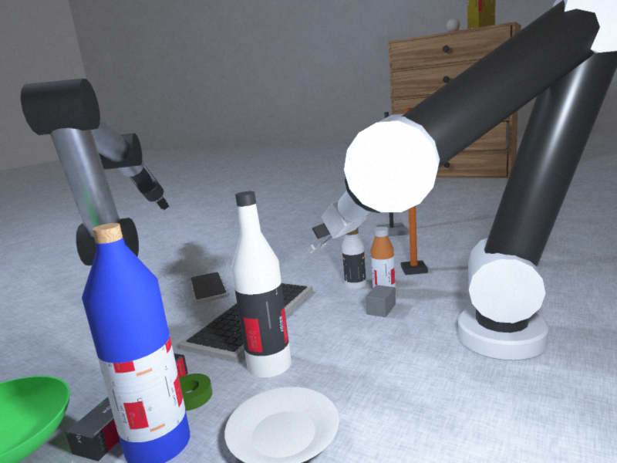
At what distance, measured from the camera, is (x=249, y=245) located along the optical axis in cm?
69.3

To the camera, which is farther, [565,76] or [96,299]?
[565,76]

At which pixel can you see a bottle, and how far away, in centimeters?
(354, 261), 101.6 centimeters

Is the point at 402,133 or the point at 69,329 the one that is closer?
the point at 402,133

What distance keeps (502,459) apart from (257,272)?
15.81 inches

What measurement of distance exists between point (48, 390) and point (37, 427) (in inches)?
2.26

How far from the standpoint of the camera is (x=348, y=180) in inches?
21.62

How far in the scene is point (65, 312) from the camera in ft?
3.505

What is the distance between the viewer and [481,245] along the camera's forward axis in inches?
30.49

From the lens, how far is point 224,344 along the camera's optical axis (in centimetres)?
82.3

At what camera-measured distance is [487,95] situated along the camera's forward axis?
21.58 inches

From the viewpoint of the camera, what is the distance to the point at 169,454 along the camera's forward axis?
1.927 ft

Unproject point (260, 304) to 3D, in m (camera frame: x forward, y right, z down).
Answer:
(0.704, -0.075, 0.113)

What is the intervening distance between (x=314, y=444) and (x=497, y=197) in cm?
136.3

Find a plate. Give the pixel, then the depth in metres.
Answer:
[281,426], 0.623 metres

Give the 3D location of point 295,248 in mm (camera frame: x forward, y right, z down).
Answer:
(1346, -38, 52)

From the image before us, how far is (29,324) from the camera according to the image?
3.368ft

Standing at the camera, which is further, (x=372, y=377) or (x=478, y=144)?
(x=478, y=144)

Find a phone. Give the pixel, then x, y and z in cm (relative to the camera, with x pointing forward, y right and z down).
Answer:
(208, 287), at (110.8, -24.5, 13.7)

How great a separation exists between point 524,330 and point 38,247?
162.0cm
